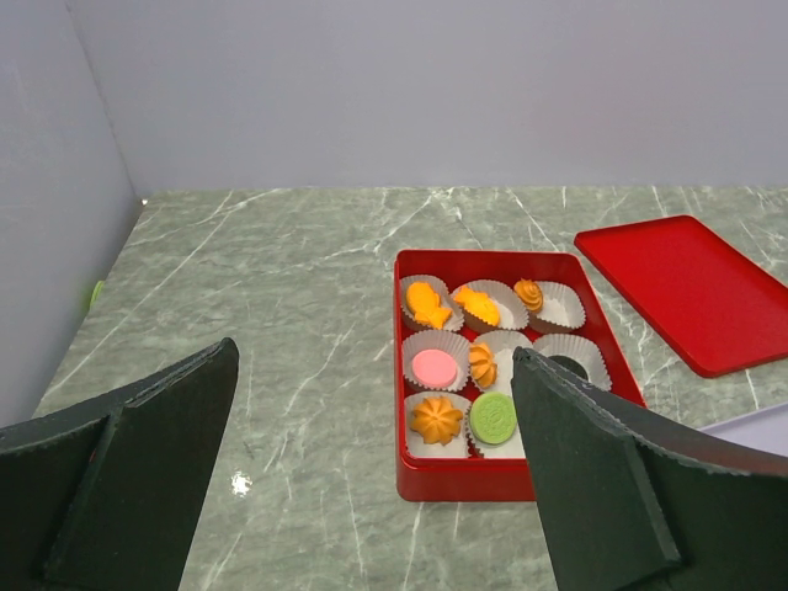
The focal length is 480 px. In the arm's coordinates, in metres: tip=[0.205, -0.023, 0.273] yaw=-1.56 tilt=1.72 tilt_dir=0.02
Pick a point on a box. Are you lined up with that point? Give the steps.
Box: pixel (517, 474)
Spot straight below the gripper: below the image
Gap right in the image: about 0.107 m
Gap up in the image: about 0.079 m
Image right, in the arm's axes = (cos(yaw), sin(yaw)) = (cos(-1.56), sin(-1.56)) = (0.011, -1.000)
Image up, in the arm's axes = (-sin(yaw), cos(yaw)) = (1.000, 0.011)
Move = gap right * image right + gap up * image up = 0.107 * (0.011, -1.000) + 0.079 * (1.000, 0.011) = (0.080, -0.106) m
Target = tip + move = (0.205, -0.023) + (0.080, -0.106) = (0.285, -0.129) m
Distance to move = sqrt(0.080^2 + (-0.106)^2) = 0.133 m
Lined up (within 0.02 m)? 0.133 >= 0.02, so no
